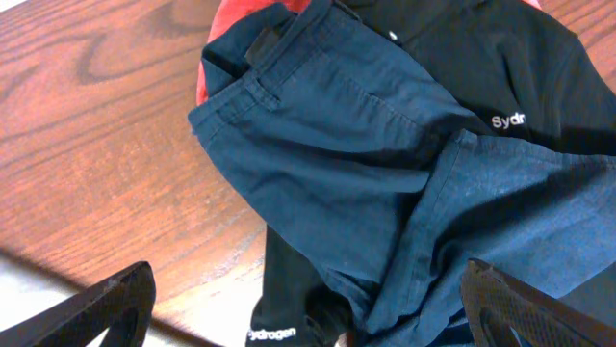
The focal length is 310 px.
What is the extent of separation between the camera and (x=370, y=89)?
29.0 cm

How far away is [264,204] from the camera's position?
25.9cm

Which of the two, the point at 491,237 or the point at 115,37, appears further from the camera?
the point at 115,37

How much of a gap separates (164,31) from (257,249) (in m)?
0.243

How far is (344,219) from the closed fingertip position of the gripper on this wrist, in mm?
169

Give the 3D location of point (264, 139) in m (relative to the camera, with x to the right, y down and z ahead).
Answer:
(-0.033, -0.027, 0.256)

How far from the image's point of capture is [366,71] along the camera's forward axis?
0.289 m

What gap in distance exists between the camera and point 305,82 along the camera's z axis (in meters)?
0.264

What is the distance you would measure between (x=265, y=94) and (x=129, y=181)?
0.174 meters

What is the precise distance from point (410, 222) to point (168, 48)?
0.289m

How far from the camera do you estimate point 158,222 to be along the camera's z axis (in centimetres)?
31.5

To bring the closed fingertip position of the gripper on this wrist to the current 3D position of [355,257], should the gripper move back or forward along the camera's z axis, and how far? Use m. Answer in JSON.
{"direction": "forward", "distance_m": 0.164}

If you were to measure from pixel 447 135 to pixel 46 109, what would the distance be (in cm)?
39.1

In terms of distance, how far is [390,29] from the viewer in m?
0.312

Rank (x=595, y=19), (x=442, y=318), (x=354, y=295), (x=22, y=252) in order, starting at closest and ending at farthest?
(x=442, y=318) < (x=354, y=295) < (x=22, y=252) < (x=595, y=19)

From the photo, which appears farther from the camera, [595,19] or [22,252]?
[595,19]

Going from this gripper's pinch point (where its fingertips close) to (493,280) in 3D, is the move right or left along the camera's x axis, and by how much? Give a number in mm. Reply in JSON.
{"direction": "right", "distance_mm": 49}

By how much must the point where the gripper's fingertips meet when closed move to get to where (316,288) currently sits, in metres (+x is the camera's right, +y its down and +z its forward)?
(0.011, 0.083, 0.222)

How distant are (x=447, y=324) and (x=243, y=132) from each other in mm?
228

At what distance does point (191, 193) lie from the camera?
317 millimetres

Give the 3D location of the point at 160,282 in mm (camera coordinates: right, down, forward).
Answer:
(-147, 112, 314)

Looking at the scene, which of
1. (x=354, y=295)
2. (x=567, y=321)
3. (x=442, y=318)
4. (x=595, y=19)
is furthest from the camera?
(x=595, y=19)

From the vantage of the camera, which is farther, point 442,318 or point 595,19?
point 595,19

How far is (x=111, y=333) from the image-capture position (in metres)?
0.081

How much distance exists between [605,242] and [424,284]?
0.546 feet

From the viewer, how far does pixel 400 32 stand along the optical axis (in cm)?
31.3

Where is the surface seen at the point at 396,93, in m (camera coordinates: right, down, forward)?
(0.087, -0.075, 0.297)
